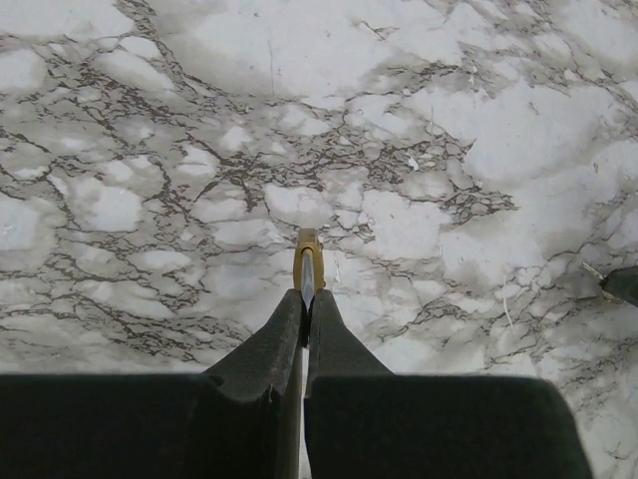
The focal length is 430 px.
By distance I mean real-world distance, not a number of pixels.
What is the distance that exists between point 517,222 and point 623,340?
0.142m

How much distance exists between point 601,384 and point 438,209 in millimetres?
194

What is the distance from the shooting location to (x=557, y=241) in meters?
0.316

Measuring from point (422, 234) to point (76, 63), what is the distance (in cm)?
20.3

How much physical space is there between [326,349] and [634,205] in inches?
15.21

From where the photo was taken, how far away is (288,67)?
244 mm

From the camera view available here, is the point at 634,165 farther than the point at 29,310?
Yes

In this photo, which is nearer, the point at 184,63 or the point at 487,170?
the point at 184,63

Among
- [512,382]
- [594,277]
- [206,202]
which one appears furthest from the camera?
[594,277]

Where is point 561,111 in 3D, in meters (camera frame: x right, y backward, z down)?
(0.194, -0.338, -0.102)

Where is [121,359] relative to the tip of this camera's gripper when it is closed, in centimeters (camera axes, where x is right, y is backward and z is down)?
(-8.4, -4.3, 3.3)

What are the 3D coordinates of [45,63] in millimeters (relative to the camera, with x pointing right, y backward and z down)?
(-122, -195, -79)

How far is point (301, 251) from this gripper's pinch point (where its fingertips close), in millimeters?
35

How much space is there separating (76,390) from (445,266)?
25.6 cm

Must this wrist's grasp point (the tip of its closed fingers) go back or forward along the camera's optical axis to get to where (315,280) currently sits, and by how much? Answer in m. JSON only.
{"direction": "forward", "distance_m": 0.028}

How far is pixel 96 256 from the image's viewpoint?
193 mm

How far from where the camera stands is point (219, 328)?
21.0 cm

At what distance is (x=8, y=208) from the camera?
183 mm

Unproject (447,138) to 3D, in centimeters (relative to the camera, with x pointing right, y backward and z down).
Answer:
(8.5, -28.5, -6.7)

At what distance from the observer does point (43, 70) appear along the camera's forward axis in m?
0.195

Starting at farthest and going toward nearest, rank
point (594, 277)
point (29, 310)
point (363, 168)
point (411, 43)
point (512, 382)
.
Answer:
point (594, 277) → point (411, 43) → point (363, 168) → point (29, 310) → point (512, 382)

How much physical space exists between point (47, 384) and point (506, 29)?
0.374m

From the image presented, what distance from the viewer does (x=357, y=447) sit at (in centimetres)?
3.1

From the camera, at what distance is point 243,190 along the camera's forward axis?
0.737 feet

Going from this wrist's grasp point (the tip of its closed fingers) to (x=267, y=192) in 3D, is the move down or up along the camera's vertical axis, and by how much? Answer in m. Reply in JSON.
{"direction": "up", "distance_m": 0.046}

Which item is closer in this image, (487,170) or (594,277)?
(487,170)

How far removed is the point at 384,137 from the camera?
0.868ft
